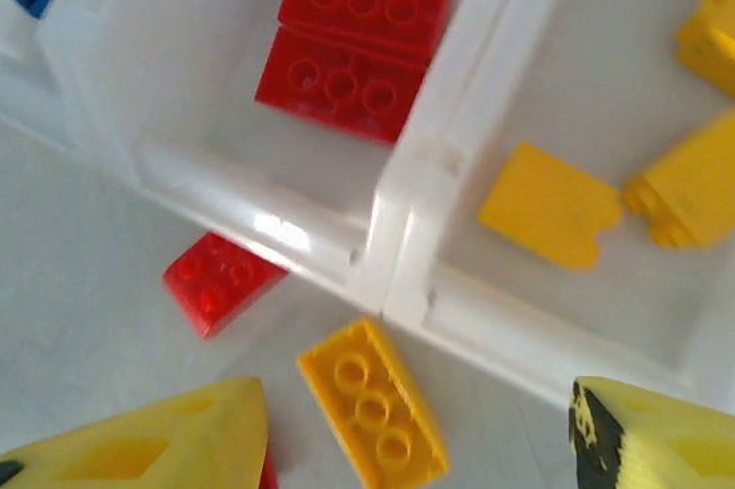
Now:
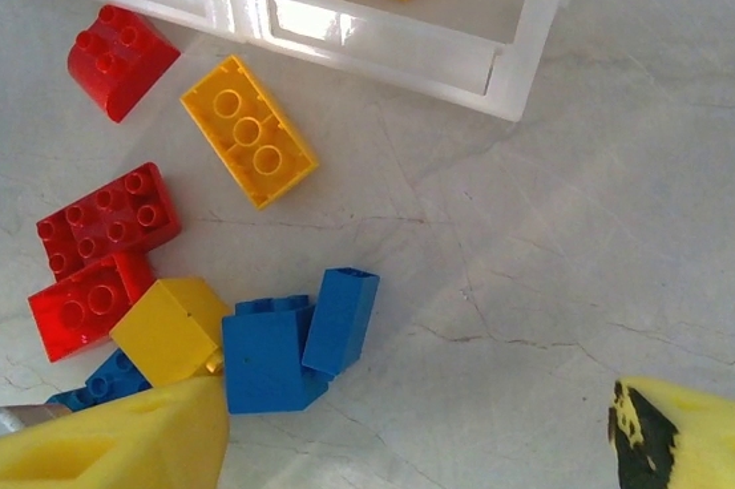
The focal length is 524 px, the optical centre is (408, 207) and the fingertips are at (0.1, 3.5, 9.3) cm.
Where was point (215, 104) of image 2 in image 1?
[337, 373]
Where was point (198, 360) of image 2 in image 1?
out of view
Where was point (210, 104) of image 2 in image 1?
[331, 372]
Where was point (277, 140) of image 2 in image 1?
[406, 428]
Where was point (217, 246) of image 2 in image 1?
out of view
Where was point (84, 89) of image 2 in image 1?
[177, 301]
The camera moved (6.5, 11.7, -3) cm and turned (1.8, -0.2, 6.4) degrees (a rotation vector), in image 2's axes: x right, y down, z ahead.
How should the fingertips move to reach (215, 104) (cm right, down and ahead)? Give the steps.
Same point in image 1: (337, 373)
Lens distortion: small
Corrected for the turn = (337, 373) rotated by (-1.8, 0.2, -6.4) degrees = (358, 398)
Disparity in y = 398 − 104 = 294 px
Pixels from centre = 398 − 207 = 191 px
Depth = (focal length × move down − pixels from centre × move ahead) ÷ disparity = (524 × 11.7 − 191 × (-3)) ÷ 294 = (6130.8 − (-573)) ÷ 294 = 6703.8 ÷ 294 = 22.8 cm
Right of the camera = (x − centre x) × depth ÷ focal length = (215 − 408) × 22.8 ÷ 524 = -8.4 cm
Down from the camera = (y − centre y) × depth ÷ focal length = (104 − 207) × 22.8 ÷ 524 = -4.5 cm
From the fingertips = (right, down, depth) − fingertips = (-8.4, -4.5, 22.8) − (0.1, 3.5, 9.3) = (-8.5, -8.0, 13.5) cm
Between the fingers? no
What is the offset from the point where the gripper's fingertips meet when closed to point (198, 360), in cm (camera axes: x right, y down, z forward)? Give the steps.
Same point in image 1: out of view, so can't triangulate
Depth by eye ≈ 20.8 cm
Right of the camera = (x − centre x) × depth ÷ focal length = (198 − 408) × 20.8 ÷ 524 = -8.3 cm
Down from the camera = (y − centre y) × depth ÷ focal length = (360 − 207) × 20.8 ÷ 524 = 6.1 cm
From the fingertips = (right, down, depth) − fingertips = (-8.3, 6.1, 20.8) − (0.1, 3.5, 9.3) = (-8.4, 2.6, 11.5) cm
Between the fingers? no
